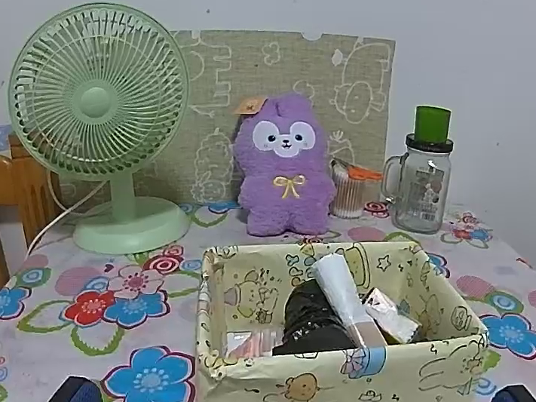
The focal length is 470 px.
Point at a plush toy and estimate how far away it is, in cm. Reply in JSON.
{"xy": [286, 193], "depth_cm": 63.9}
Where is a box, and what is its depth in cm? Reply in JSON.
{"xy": [323, 400], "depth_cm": 28.6}
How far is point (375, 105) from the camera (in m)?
0.741
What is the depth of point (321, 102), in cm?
72.9
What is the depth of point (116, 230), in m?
0.608
